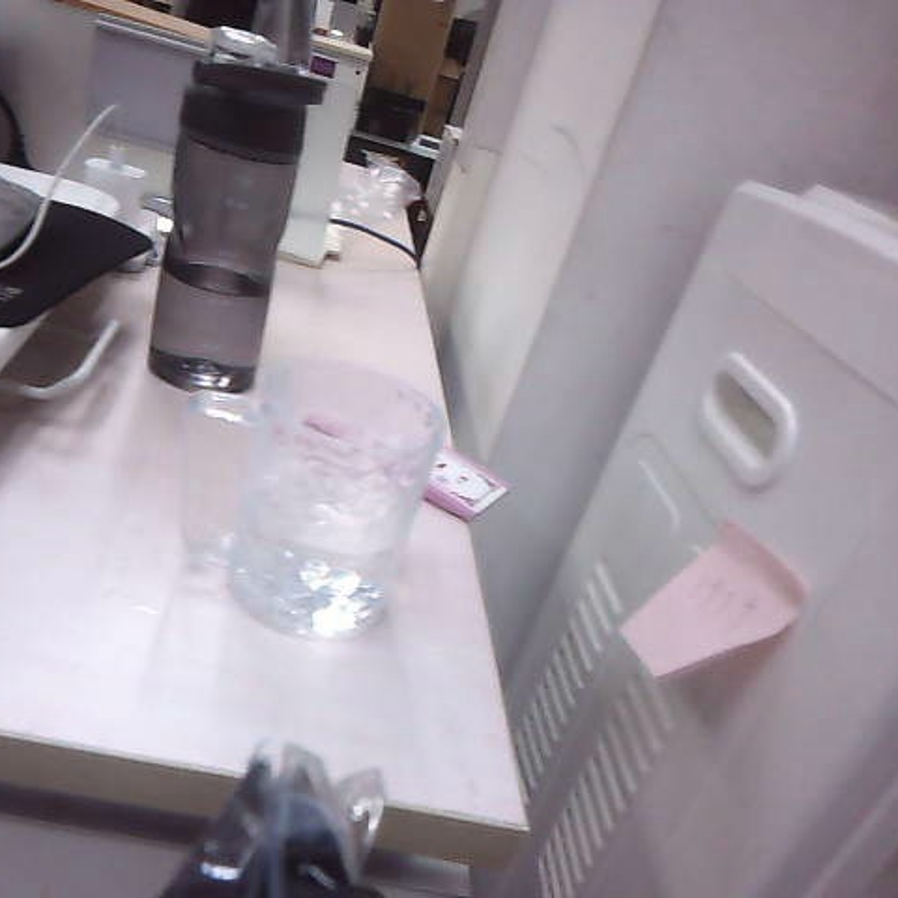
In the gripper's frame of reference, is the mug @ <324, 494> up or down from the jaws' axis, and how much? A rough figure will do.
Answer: down by 10cm
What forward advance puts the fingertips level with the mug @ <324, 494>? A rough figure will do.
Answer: 22cm
